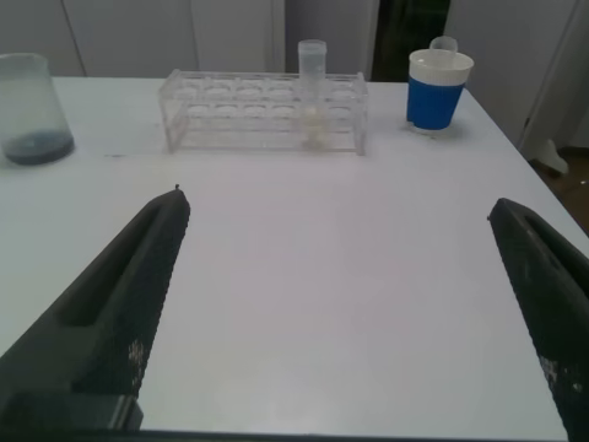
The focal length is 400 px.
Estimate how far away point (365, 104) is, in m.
0.47
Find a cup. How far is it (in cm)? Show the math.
Position in the image: (441, 66)
Opposite edges: (437, 128), (443, 36)
Apparent size = sqrt((443 - 437)^2 + (128 - 36)^2) = 92 px
Actual size: about 11.5 cm
Distance from the camera = focal length * actual size / apparent size = 400 * 11.5 / 92 = 50.0 cm
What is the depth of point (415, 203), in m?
0.41
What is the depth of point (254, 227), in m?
0.38
